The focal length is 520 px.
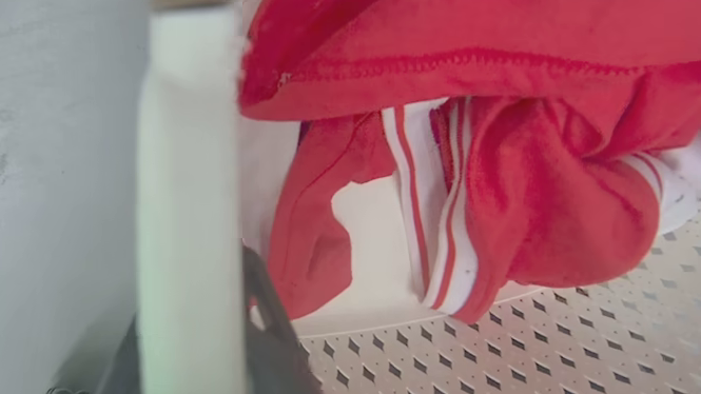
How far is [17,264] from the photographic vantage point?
384mm

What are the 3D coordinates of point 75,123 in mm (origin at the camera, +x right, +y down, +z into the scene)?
(-213, -60, 374)

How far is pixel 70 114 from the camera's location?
1.215 ft

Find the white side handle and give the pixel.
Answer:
(183,184)

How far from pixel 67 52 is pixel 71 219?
0.14 meters

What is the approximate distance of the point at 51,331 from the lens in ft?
1.36

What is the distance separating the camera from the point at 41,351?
1.364 feet

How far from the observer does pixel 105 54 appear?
0.37m

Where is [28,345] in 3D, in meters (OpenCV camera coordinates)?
(-0.286, 0.134, 0.409)

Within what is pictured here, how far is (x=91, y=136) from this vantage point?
0.38 meters

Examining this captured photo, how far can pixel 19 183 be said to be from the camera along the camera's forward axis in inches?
14.47

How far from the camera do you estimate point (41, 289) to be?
400 mm

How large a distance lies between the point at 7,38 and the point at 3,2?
2.5 cm
